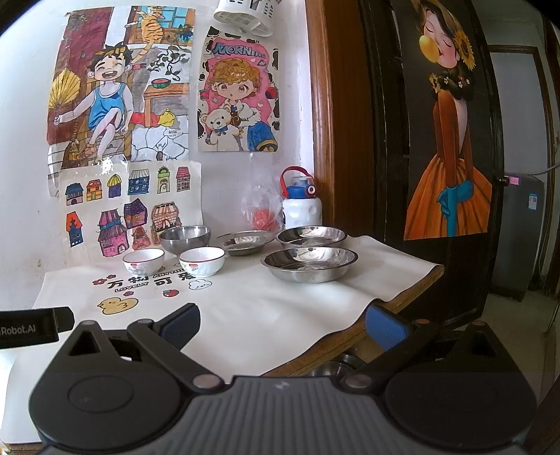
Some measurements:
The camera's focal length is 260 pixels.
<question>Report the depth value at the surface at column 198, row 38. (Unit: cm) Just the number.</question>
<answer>51.5</answer>
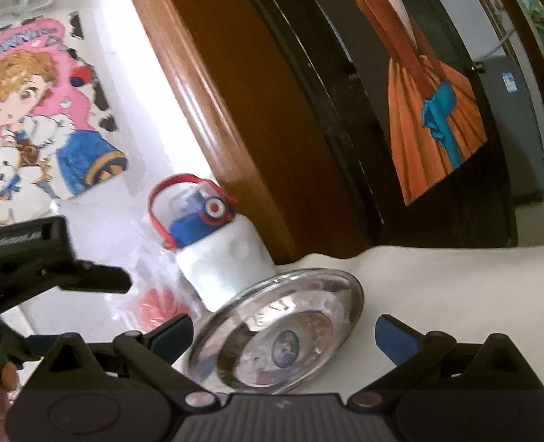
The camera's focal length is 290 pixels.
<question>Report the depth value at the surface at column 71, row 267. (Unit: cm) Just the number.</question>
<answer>12.2</answer>
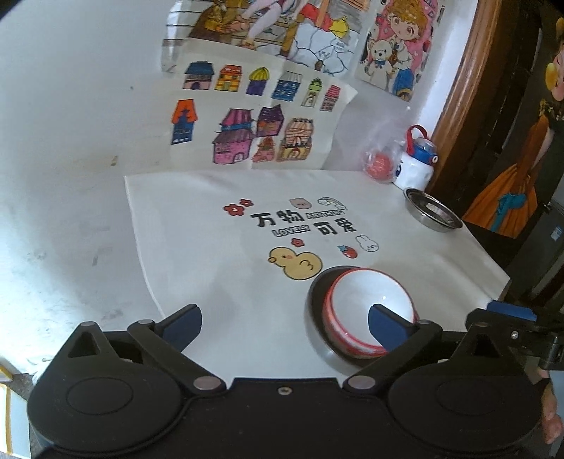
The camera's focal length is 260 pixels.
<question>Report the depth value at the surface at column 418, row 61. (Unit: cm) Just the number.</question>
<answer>52.3</answer>
